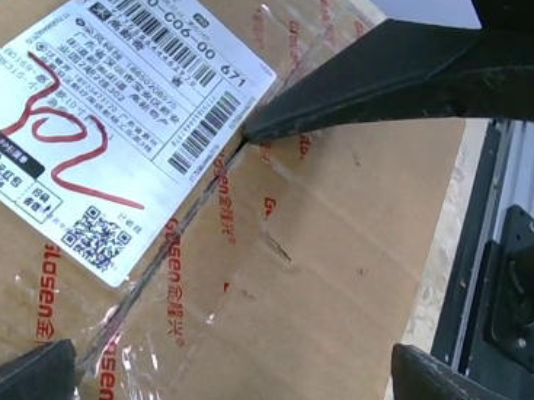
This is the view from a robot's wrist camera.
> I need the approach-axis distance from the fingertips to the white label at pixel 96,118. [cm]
~6.9 cm
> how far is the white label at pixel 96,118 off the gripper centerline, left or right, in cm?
left by 4.1 cm
